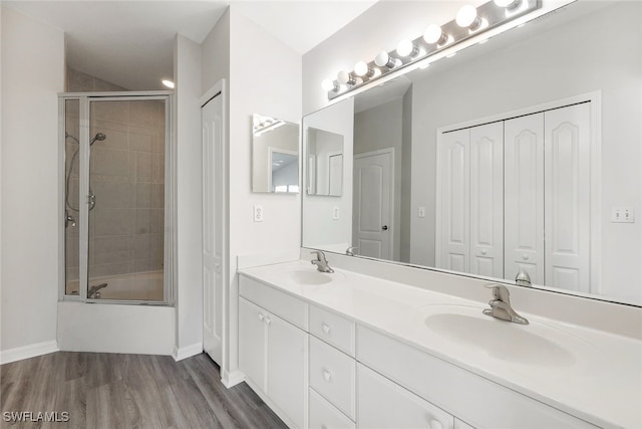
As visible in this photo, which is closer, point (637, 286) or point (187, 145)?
point (637, 286)

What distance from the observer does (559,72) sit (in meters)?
1.01

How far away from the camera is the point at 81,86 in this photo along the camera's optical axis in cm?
277

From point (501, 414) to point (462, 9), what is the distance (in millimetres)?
1502

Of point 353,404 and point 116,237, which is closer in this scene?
point 353,404

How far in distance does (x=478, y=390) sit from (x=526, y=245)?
649mm

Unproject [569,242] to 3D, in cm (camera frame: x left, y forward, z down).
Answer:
(-90, 100, 10)

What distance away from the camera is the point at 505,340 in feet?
3.22

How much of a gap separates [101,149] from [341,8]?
2207 millimetres

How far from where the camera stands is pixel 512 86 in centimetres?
113

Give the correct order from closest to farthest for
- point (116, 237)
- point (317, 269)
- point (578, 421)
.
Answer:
1. point (578, 421)
2. point (317, 269)
3. point (116, 237)

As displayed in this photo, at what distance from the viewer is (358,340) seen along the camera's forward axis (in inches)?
40.5

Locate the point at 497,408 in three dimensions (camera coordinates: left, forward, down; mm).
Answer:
(-437, 686, 481)

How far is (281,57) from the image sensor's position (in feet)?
6.75

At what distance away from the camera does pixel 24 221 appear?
2033mm

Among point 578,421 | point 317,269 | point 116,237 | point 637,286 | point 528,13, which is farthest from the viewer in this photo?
point 116,237

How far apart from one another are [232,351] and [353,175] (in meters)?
1.41

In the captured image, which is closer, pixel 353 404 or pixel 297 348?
pixel 353 404

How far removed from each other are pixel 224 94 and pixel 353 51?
0.90 m

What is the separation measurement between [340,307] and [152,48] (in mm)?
2674

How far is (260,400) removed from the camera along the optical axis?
66.4 inches

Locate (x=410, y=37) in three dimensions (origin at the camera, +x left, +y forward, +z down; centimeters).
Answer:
(-48, 149, -95)

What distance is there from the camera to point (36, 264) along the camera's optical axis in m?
2.10
